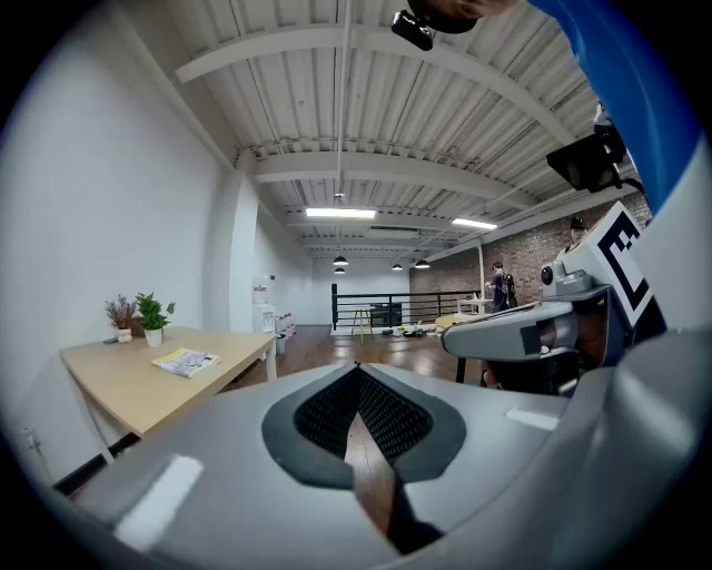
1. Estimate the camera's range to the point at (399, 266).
approximately 516.3 cm
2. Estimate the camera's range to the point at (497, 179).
approximately 226.8 cm
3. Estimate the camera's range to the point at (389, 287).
approximately 535.1 cm
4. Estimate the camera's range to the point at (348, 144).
approximately 190.9 cm
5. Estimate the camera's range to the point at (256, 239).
approximately 270.3 cm
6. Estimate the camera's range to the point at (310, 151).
approximately 200.6 cm
